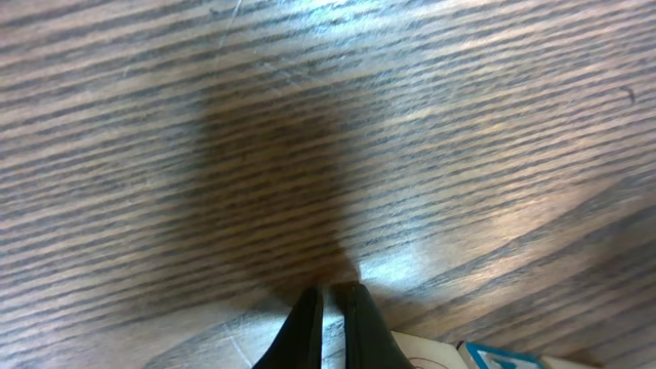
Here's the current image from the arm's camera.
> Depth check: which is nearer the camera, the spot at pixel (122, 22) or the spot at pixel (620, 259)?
the spot at pixel (122, 22)
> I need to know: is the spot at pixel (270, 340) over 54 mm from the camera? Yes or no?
yes
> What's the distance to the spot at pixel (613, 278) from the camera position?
105 mm
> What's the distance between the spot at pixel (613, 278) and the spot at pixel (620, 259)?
7 mm
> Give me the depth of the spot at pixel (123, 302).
90 mm
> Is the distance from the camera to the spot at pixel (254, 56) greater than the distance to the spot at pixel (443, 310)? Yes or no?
no
